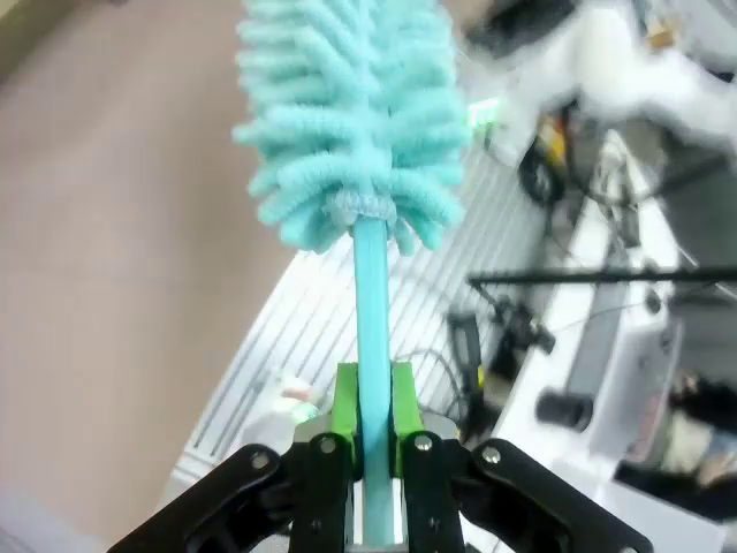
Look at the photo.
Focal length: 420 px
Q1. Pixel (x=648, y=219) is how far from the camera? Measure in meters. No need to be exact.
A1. about 1.03 meters

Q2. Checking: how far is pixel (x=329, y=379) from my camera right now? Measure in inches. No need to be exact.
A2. about 27 inches

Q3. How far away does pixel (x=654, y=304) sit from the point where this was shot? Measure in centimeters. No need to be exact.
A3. about 105 centimeters

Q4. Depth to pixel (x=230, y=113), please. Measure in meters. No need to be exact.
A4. about 0.47 meters

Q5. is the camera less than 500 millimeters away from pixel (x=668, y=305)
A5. no

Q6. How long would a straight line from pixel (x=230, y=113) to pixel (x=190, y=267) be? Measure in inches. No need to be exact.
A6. about 8 inches

